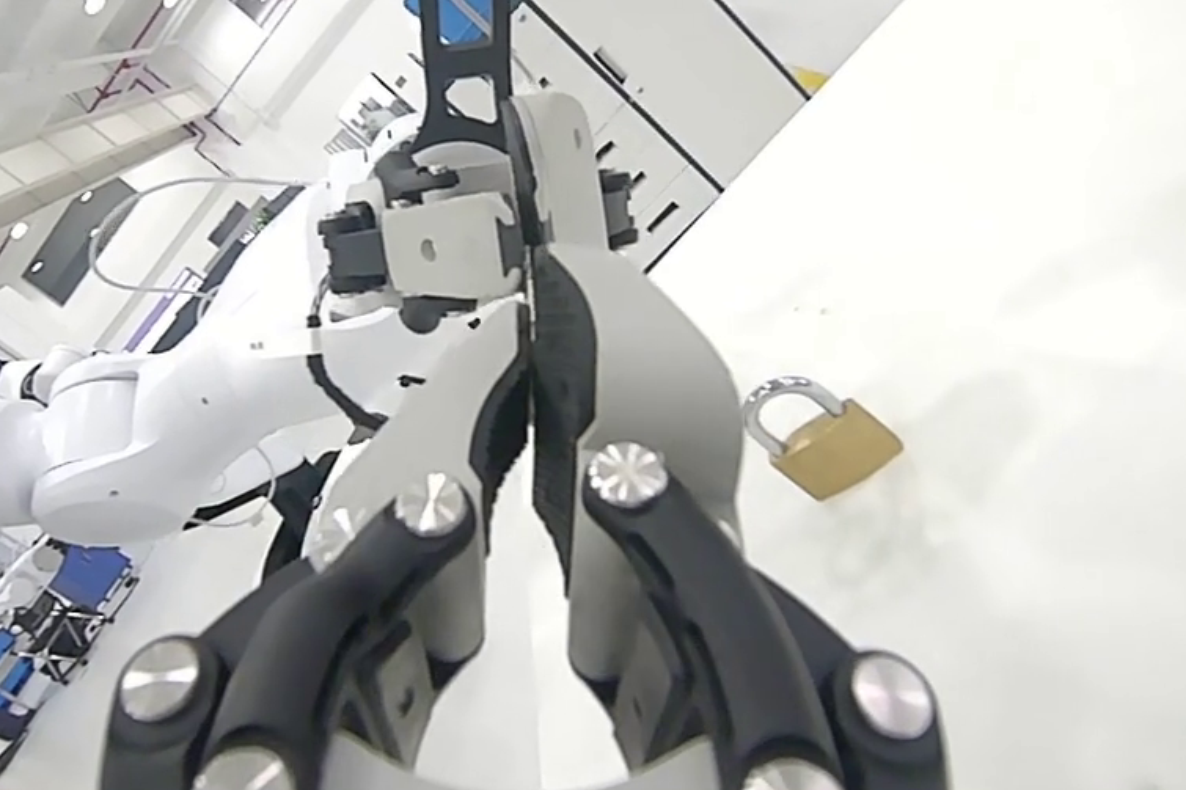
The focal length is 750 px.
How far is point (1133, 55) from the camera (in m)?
0.328
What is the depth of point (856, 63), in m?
0.549
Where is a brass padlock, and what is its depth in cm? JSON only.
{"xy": [838, 446], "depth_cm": 30.6}
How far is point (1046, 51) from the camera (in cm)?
38.3
